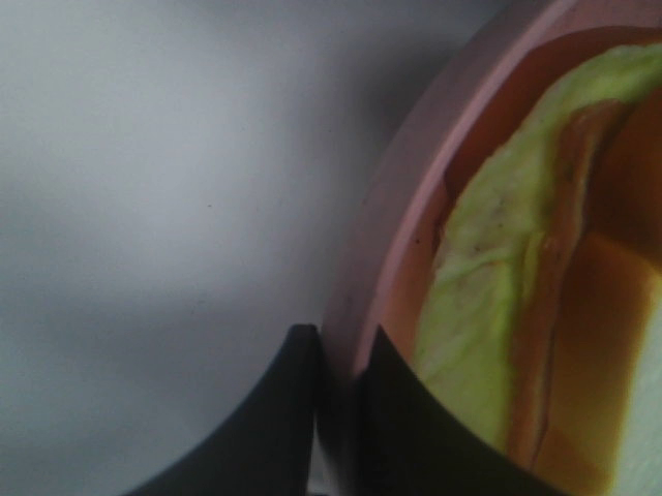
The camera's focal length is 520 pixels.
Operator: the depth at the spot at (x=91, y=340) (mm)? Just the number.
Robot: 171
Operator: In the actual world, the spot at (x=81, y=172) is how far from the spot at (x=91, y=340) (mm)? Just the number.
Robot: 56
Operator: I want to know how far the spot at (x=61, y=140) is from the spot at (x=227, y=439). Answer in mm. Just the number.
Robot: 115
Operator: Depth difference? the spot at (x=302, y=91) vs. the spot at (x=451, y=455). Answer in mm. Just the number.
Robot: 119
